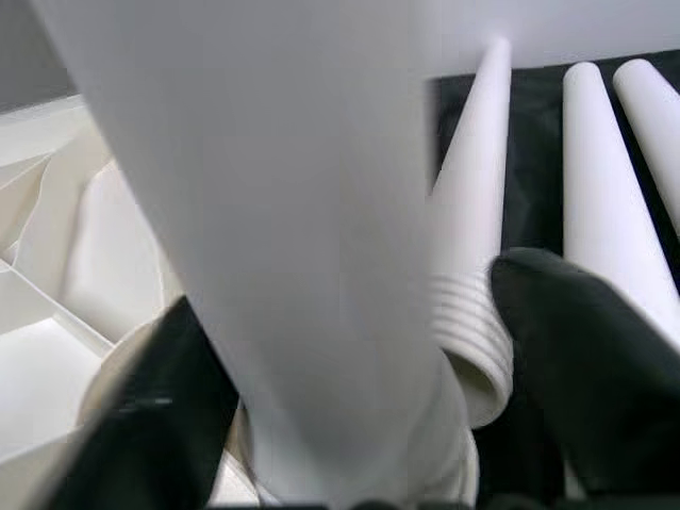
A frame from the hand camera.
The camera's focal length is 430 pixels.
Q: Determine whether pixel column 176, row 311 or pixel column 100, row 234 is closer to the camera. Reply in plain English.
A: Looks like pixel column 176, row 311.
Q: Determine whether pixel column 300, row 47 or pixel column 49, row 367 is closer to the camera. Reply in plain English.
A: Looks like pixel column 300, row 47.
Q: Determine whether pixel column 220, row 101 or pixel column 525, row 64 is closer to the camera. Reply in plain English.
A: Looks like pixel column 220, row 101.
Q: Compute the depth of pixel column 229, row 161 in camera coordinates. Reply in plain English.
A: Around 45 mm.
